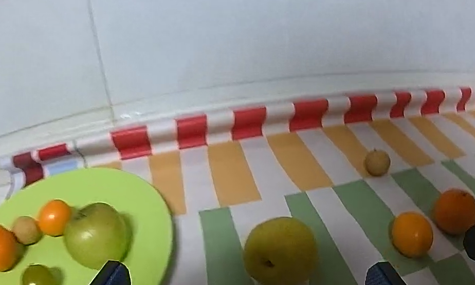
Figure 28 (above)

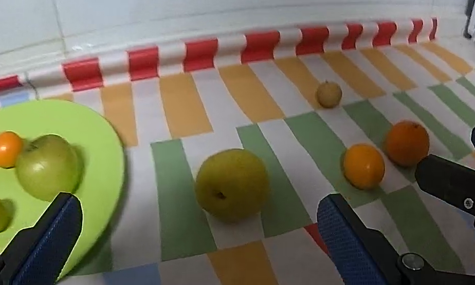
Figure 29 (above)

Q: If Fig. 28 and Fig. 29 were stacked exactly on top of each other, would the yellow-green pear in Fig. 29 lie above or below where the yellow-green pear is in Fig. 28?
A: above
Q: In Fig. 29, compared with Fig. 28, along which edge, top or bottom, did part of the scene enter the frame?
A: bottom
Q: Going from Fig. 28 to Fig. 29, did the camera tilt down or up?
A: down
